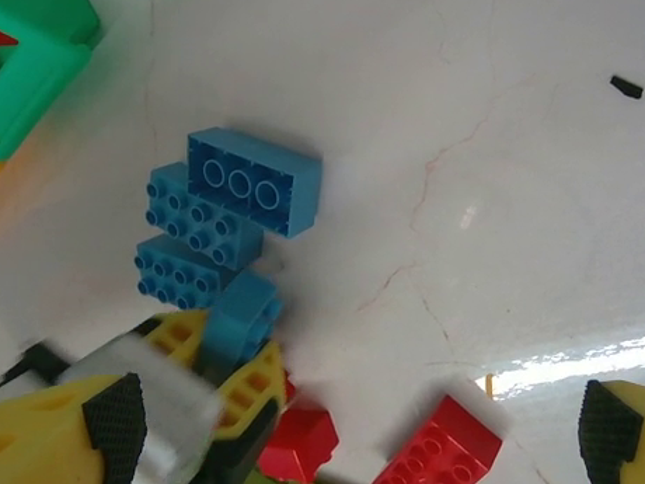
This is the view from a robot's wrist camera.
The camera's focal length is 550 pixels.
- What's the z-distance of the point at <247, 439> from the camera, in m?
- 0.226 m.
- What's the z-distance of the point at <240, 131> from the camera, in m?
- 0.269 m.
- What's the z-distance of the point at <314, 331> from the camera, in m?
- 0.287 m.
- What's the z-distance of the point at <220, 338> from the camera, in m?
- 0.251 m.
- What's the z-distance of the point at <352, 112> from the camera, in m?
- 0.229 m.
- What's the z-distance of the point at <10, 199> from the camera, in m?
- 0.423 m.
